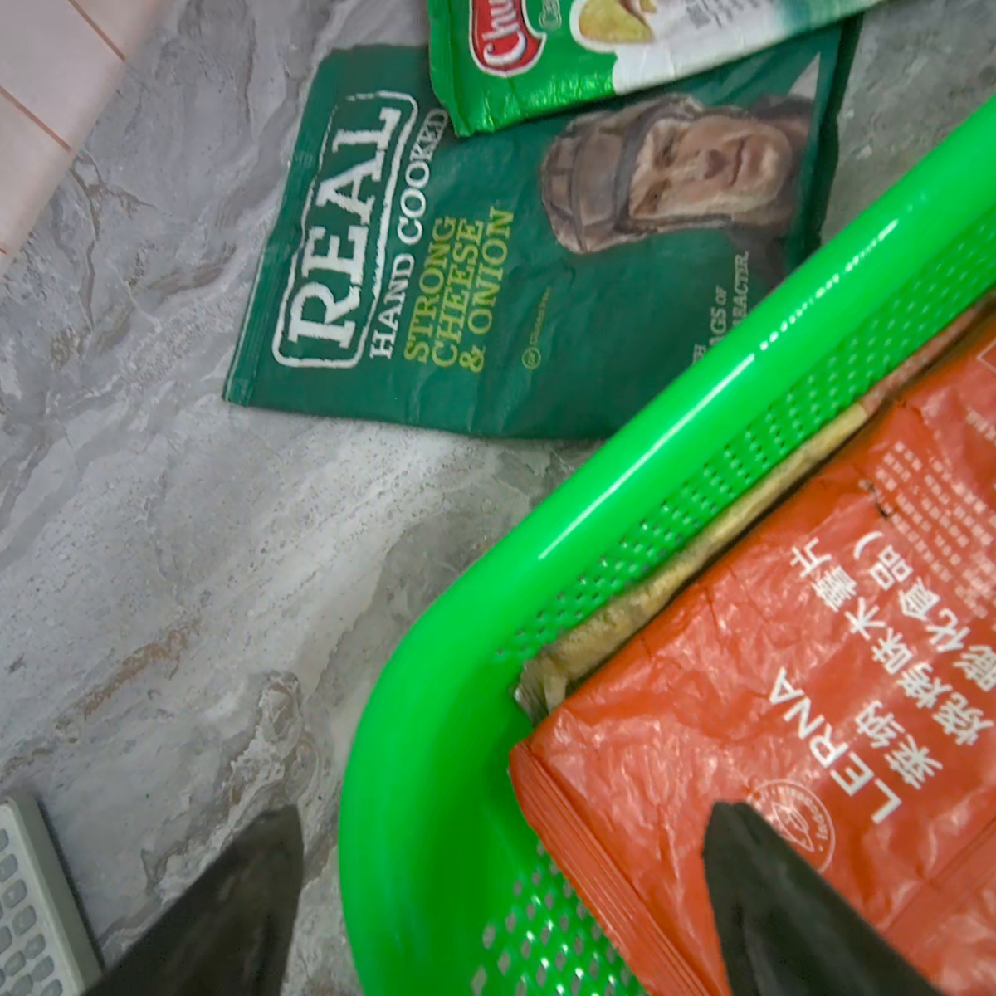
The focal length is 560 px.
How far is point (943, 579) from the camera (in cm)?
16.6
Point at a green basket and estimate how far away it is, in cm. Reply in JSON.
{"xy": [465, 915], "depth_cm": 14.3}
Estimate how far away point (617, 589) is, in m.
0.17
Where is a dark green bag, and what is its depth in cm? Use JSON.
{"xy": [498, 285], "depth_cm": 24.8}
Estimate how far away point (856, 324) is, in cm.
13.7
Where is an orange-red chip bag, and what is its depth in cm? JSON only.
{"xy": [985, 669], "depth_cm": 15.9}
